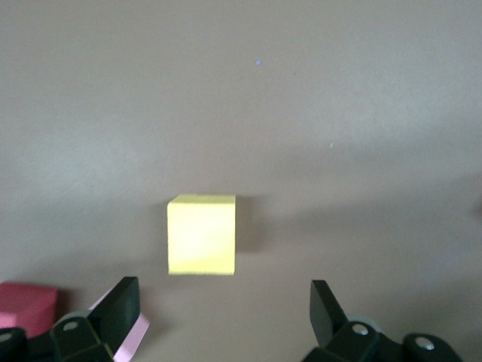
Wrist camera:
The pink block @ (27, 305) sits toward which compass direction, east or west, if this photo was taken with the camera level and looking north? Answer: West.
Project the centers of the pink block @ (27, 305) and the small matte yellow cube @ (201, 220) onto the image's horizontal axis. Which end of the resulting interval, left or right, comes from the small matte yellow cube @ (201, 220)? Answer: Right.
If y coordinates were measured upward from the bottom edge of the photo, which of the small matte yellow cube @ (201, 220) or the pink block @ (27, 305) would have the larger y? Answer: The small matte yellow cube.
